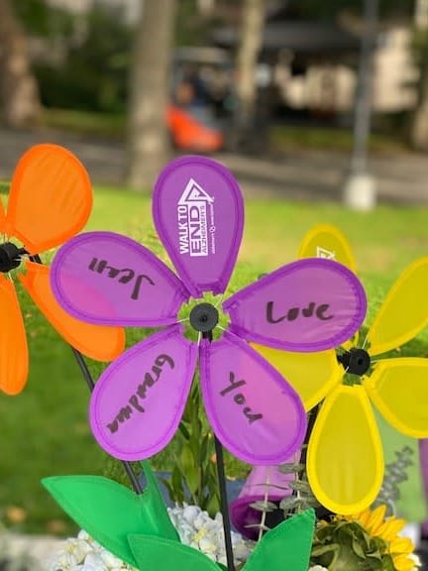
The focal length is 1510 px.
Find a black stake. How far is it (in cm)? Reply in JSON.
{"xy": [90, 387], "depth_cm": 151.8}
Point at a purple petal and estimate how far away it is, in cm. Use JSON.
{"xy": [300, 306], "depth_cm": 143.1}
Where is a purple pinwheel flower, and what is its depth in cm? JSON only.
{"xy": [226, 359], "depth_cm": 144.4}
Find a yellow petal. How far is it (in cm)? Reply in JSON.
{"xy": [346, 452], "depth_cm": 146.9}
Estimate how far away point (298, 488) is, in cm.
150.2
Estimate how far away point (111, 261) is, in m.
1.444
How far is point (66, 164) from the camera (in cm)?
147.9
